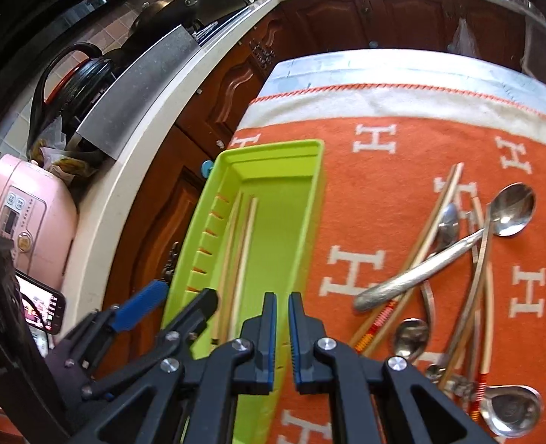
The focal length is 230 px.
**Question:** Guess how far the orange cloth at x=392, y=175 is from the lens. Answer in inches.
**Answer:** 7.7 inches

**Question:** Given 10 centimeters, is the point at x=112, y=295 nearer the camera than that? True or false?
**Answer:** False

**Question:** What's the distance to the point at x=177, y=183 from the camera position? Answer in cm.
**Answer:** 37.2 centimeters

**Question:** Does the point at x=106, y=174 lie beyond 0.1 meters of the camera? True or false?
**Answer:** True

